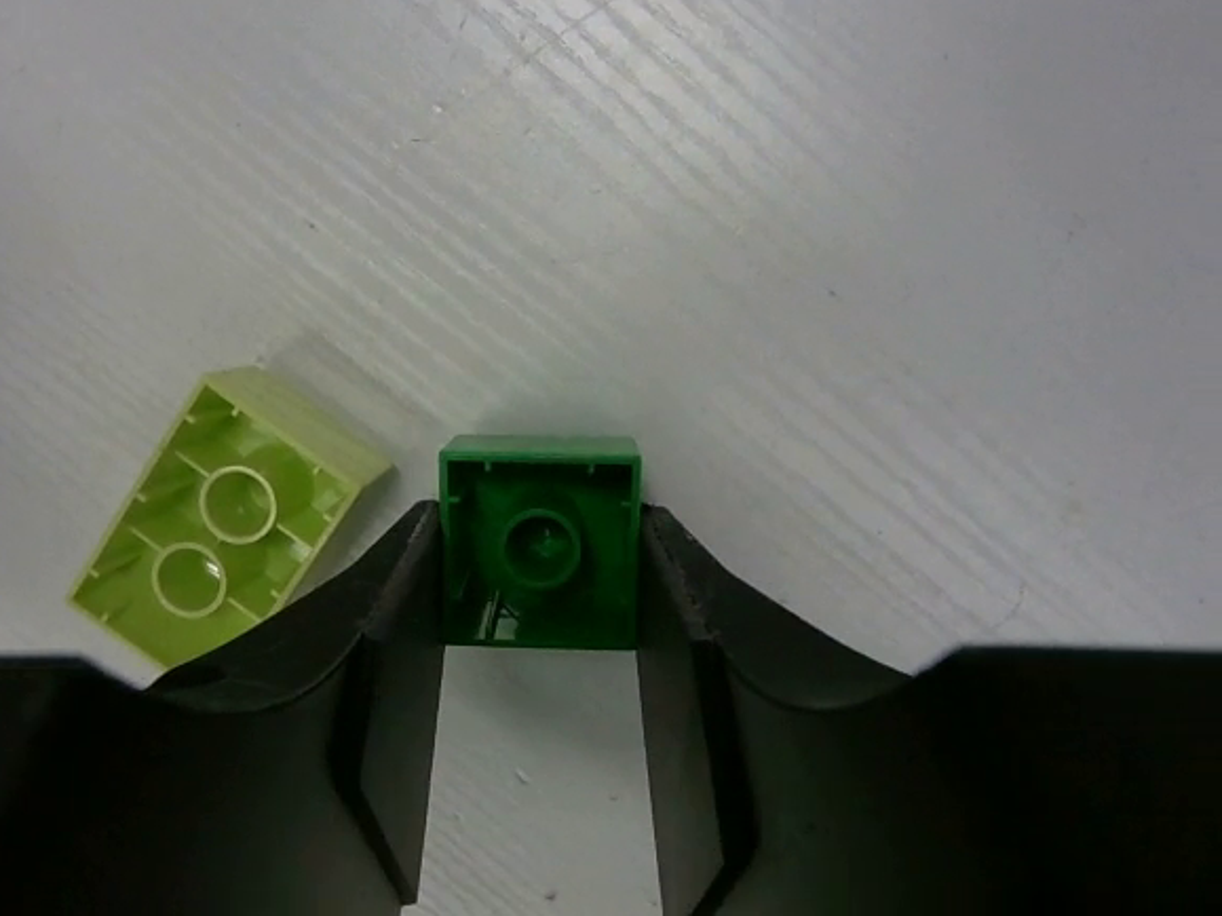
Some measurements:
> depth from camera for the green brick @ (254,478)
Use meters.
It's 0.139 m away.
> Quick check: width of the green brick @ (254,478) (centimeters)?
3.1 cm, roughly.
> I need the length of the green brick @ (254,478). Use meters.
It measures roughly 0.049 m.
